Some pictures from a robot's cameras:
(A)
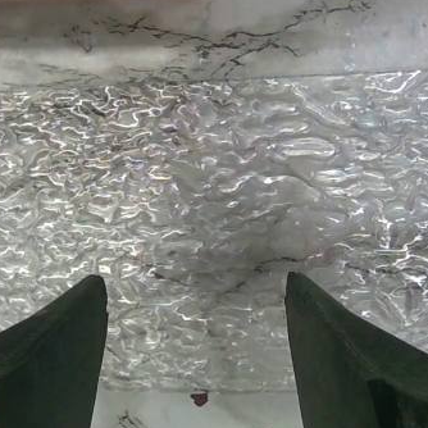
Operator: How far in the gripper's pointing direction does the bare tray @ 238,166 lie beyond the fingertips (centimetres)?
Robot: 4.7 centimetres
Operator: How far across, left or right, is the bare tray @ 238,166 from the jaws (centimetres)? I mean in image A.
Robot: Right 1.4 centimetres
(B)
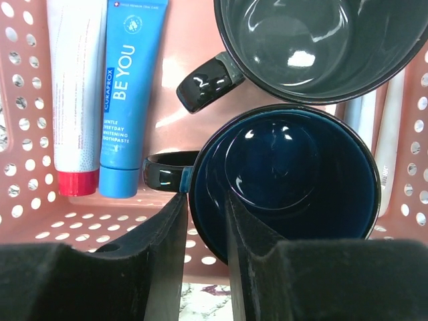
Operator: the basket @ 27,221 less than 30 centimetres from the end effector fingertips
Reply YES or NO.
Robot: YES
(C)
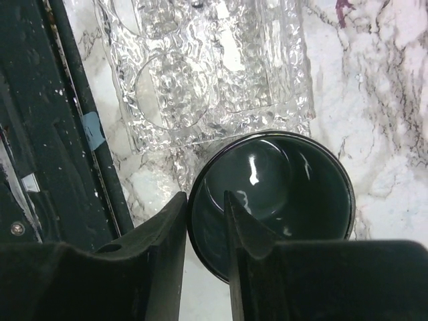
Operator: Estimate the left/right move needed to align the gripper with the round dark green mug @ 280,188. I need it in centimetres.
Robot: Right 5.4 centimetres
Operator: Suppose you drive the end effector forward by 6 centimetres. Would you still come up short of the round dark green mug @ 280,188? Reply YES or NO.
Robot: NO
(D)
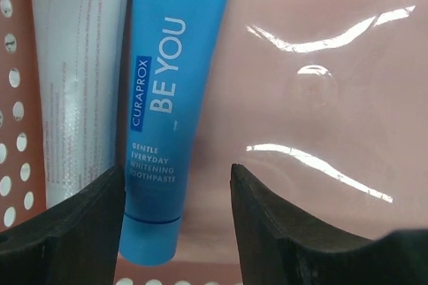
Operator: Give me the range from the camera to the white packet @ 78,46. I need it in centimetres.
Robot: 14.7 centimetres
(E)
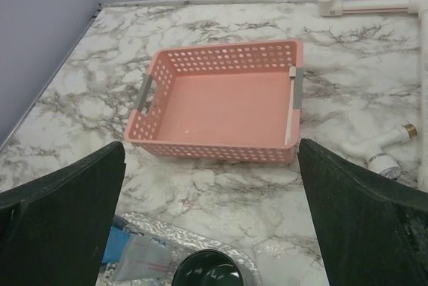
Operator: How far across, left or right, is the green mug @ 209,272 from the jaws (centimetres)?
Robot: Left 1.2 centimetres
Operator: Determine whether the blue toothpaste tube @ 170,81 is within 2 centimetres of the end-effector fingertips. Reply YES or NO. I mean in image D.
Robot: NO
